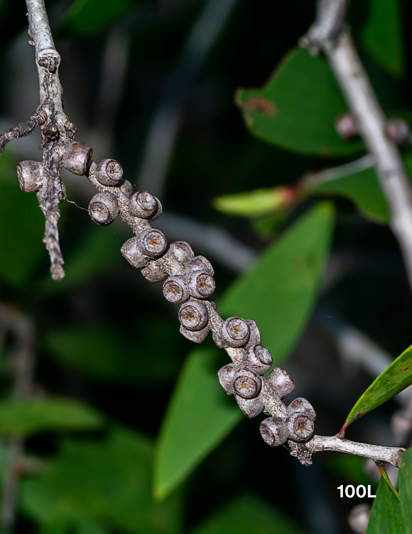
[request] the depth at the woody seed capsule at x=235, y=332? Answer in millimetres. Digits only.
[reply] 118
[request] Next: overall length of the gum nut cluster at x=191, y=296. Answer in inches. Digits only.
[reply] 2.3
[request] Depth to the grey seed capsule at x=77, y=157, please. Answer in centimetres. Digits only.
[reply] 11.4
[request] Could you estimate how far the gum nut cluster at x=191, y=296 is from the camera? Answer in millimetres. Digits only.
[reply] 120
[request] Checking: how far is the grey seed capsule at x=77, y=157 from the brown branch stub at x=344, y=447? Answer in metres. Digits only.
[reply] 0.059
